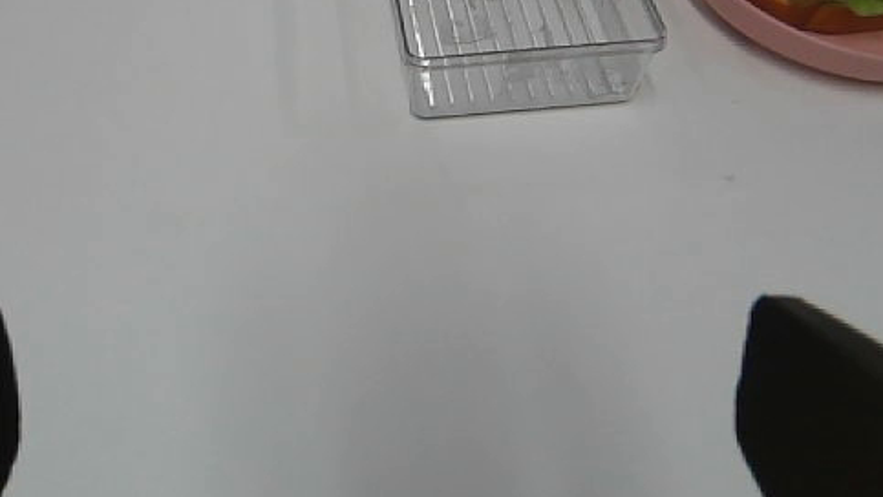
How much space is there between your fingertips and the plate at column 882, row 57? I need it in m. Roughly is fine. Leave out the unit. 0.45
